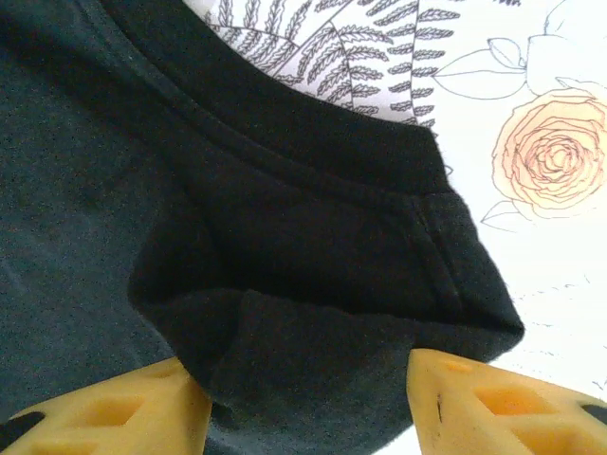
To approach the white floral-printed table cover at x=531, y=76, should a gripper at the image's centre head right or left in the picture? right
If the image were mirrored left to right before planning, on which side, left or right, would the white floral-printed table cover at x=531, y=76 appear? left
